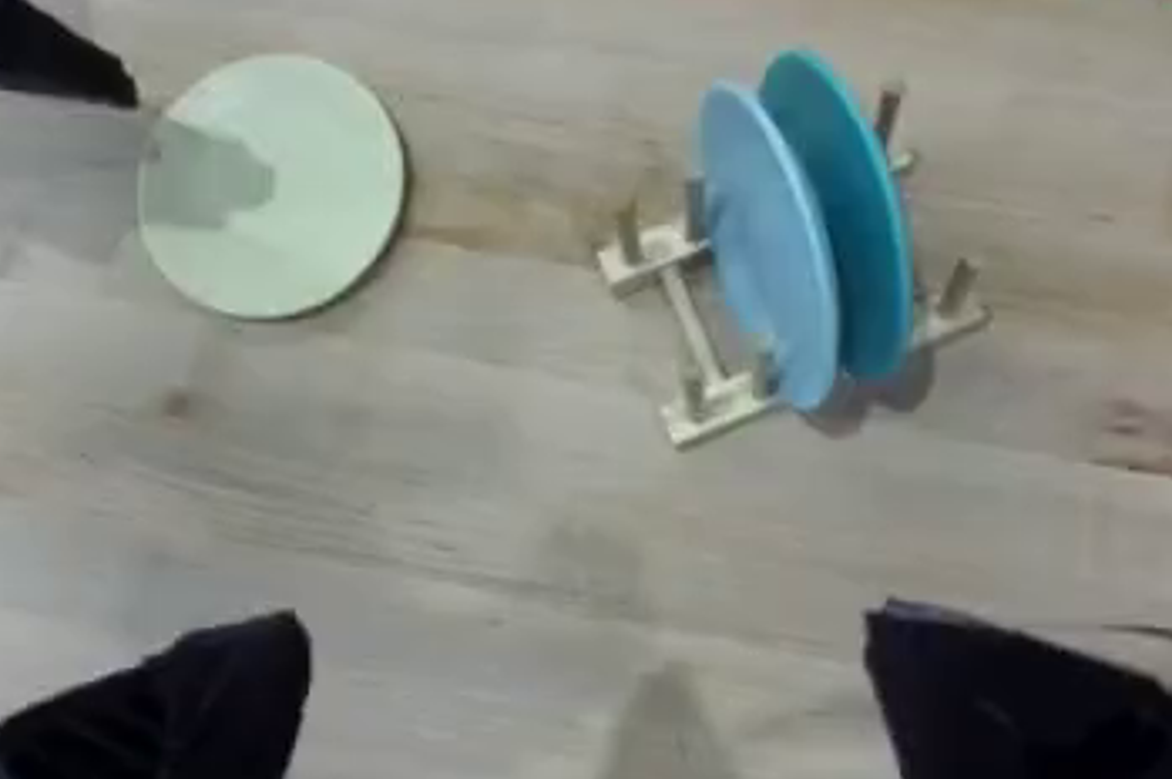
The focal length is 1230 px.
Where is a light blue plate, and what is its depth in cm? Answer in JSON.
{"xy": [760, 206], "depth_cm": 40.5}
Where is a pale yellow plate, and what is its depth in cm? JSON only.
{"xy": [277, 162], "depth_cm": 51.6}
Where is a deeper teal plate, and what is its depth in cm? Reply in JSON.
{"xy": [807, 95], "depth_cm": 39.2}
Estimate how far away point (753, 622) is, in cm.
47.1
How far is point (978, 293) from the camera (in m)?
0.477
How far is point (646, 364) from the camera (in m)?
0.489
